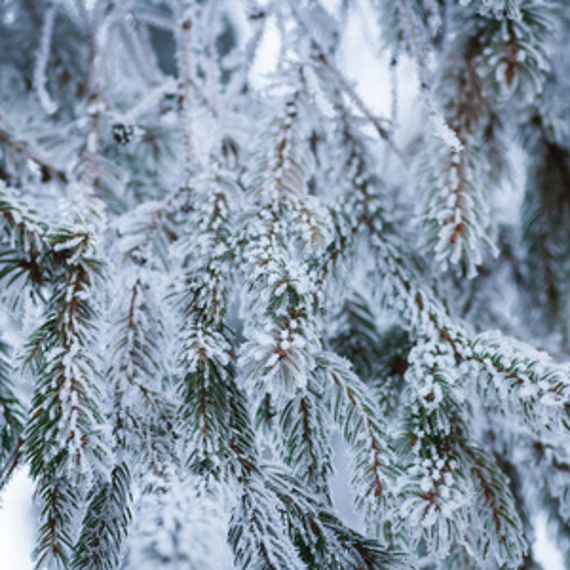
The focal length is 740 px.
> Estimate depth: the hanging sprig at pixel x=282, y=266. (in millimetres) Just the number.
382
